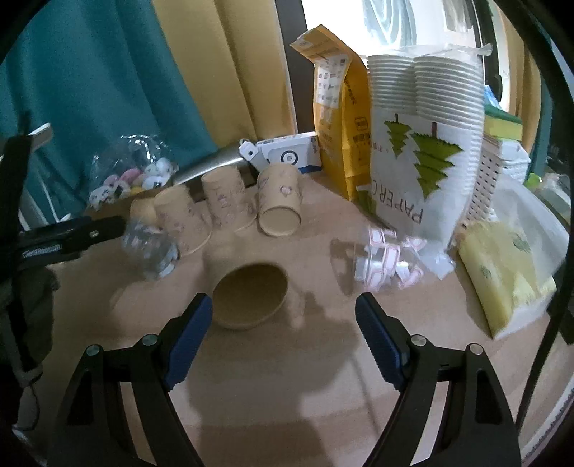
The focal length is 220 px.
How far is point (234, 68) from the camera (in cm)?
29.5
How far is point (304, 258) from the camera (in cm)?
25.8
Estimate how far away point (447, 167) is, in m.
0.151
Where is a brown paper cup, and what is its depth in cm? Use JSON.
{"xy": [278, 182], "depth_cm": 28.0}
